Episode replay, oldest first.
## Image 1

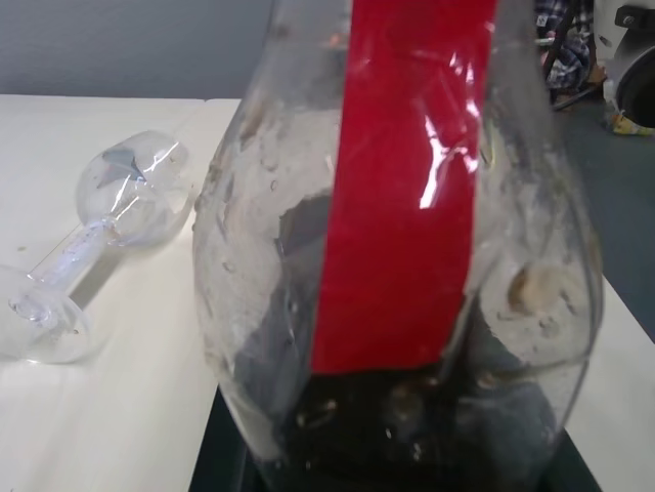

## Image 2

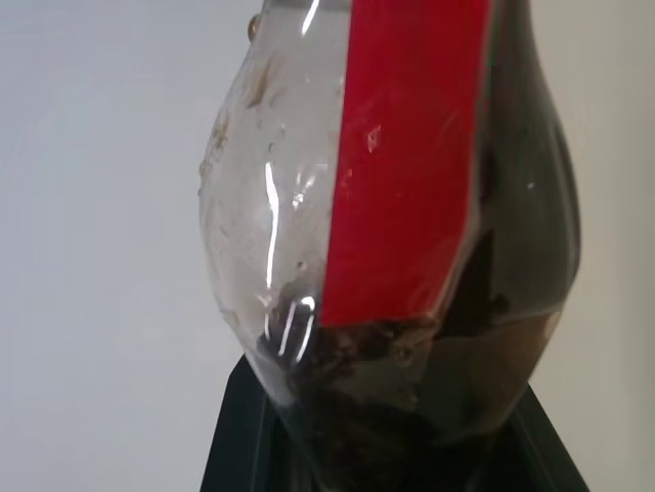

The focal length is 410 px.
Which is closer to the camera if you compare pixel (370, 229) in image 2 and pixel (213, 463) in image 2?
pixel (213, 463) in image 2

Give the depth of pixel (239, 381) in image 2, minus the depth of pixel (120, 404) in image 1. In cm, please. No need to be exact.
-13 cm

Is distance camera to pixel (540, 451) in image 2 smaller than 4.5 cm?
no

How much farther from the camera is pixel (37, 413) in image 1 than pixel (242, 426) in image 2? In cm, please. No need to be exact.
13 cm

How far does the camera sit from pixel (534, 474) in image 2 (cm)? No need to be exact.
6 cm

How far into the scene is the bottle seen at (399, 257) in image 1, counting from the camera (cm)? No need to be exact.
6 cm

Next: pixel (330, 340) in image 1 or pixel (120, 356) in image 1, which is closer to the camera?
pixel (330, 340) in image 1

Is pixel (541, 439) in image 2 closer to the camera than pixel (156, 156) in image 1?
yes

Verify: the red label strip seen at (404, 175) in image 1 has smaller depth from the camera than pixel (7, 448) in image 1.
yes

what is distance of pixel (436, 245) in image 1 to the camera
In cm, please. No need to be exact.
6 cm

